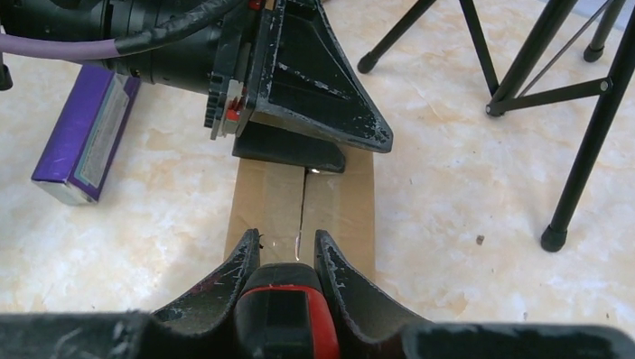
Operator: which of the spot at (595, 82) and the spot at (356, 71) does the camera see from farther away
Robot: The spot at (356, 71).
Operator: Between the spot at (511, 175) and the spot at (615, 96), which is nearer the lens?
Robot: The spot at (615, 96).
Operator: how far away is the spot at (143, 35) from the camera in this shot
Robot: 6.5 in.
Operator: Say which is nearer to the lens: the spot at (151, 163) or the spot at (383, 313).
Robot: The spot at (383, 313).
